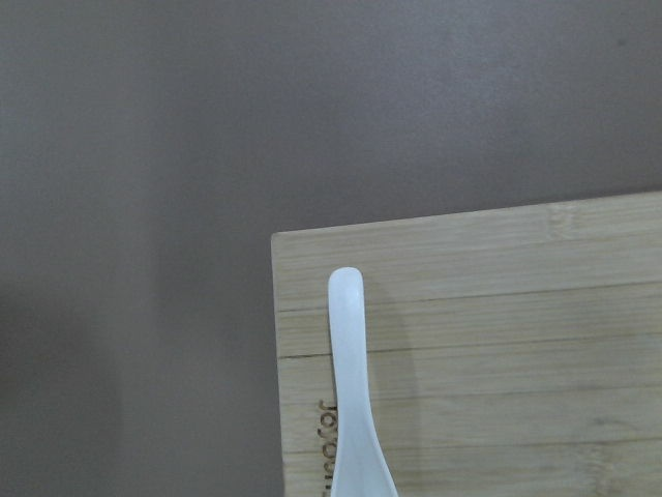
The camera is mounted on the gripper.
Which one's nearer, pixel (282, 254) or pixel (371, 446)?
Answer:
Weighing pixel (282, 254) against pixel (371, 446) for camera distance, the nearer is pixel (371, 446).
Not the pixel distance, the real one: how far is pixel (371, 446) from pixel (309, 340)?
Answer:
As the crow flies, pixel (371, 446) to pixel (309, 340) is 5.7 cm.
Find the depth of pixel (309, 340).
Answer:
The distance from the camera to pixel (309, 340) comes out to 23.8 cm.
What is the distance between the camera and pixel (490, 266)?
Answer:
The depth at pixel (490, 266) is 23.1 cm.
